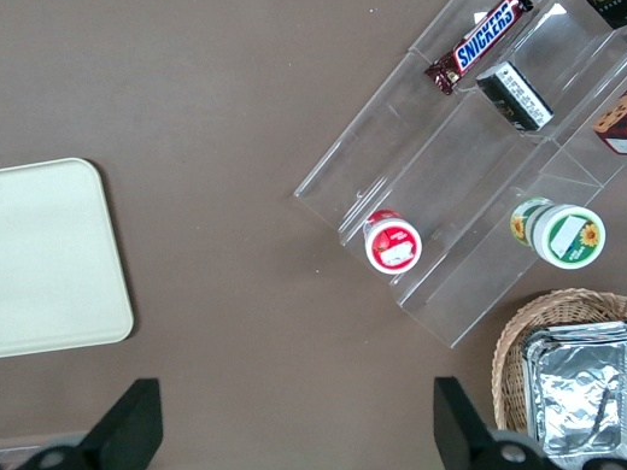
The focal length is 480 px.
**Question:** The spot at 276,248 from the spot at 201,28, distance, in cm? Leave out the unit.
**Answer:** 28.2

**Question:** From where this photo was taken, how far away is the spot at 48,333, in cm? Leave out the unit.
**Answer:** 66.4

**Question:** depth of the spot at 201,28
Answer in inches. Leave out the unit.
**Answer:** 22.2

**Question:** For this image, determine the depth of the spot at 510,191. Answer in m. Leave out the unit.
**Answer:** 0.578

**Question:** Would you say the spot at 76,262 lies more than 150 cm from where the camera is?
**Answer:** No

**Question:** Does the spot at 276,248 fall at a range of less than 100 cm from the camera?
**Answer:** Yes

